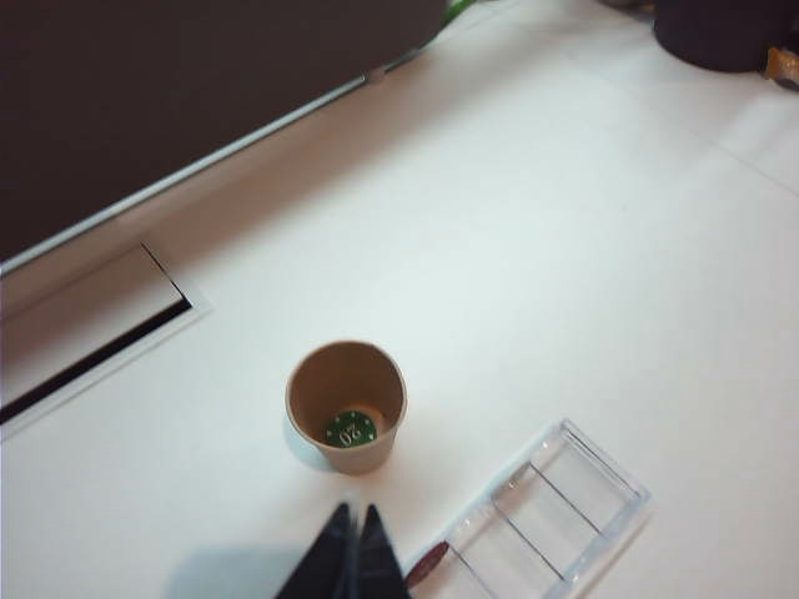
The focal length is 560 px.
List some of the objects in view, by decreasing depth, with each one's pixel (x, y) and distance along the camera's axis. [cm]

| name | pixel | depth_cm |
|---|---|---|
| black pot | [723, 35] | 63.6 |
| green poker chip | [348, 428] | 42.3 |
| brown paper cup | [337, 377] | 39.9 |
| clear plastic box | [548, 523] | 39.6 |
| dark red object | [423, 568] | 35.8 |

